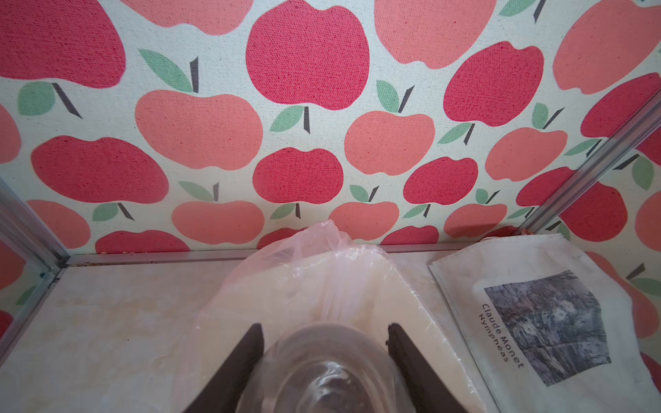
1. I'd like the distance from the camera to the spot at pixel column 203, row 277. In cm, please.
48.9 centimeters
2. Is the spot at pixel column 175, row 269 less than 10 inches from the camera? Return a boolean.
False
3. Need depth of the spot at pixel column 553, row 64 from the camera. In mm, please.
413 millimeters
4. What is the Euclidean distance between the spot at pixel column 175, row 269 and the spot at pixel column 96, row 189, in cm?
19.8 centimeters
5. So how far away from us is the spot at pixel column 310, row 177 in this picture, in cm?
48.1 centimeters
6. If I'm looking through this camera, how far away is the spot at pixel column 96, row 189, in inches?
16.3 inches
